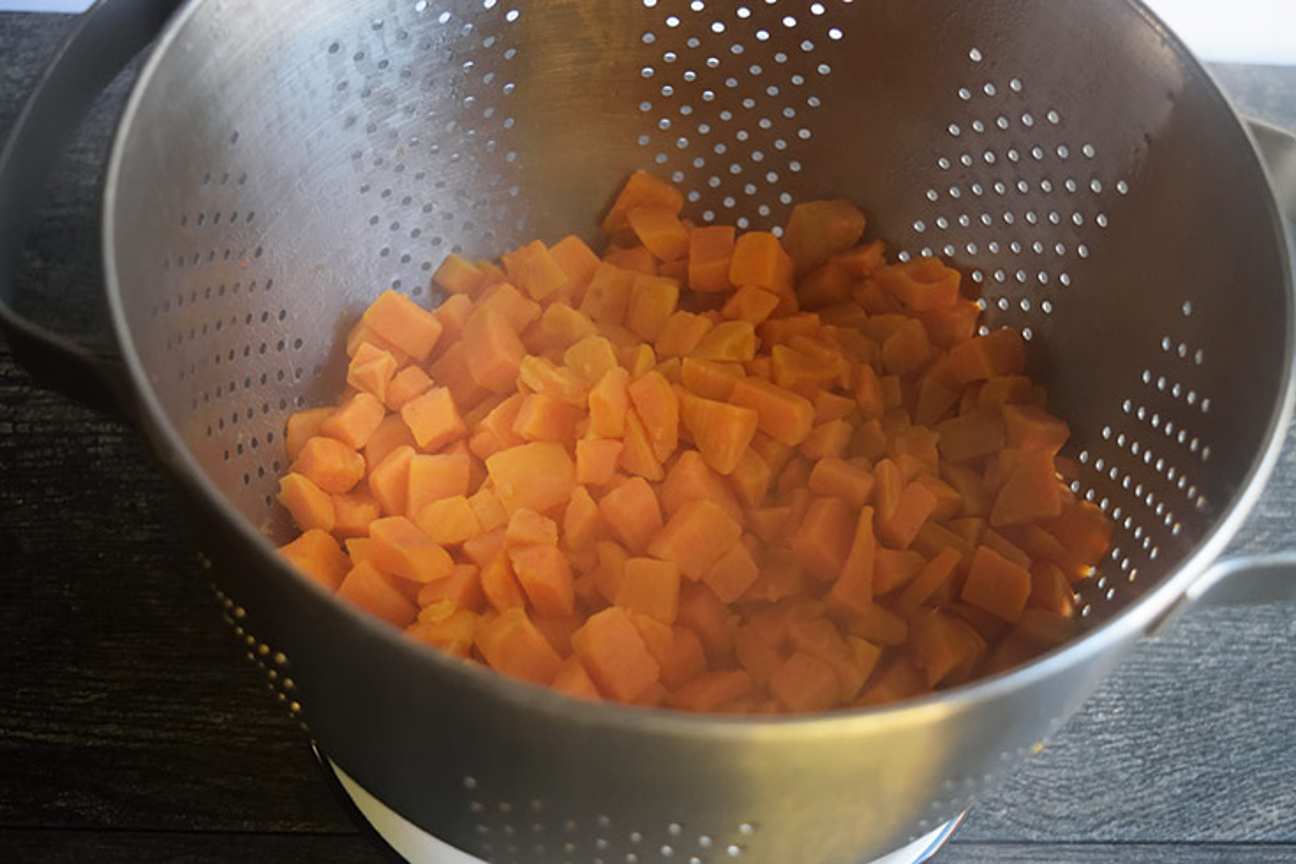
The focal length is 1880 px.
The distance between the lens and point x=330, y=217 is 44.5 cm.
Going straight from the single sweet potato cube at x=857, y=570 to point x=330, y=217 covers 14.9 cm.
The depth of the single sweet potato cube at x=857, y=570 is 42.4 cm.
